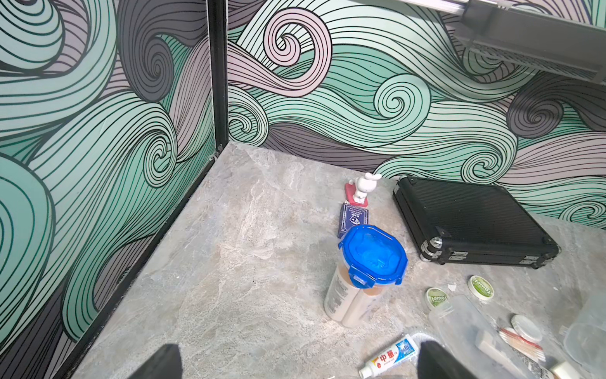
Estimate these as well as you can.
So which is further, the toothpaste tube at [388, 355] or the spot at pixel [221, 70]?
the spot at pixel [221, 70]
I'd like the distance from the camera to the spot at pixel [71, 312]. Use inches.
roughly 13.6 in
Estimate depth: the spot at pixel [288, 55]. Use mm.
roughly 615 mm
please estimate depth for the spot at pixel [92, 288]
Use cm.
roughly 37.5 cm
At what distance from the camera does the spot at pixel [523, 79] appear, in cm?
roughly 56.9 cm
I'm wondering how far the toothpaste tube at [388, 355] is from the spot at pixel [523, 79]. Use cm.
roughly 59.1 cm
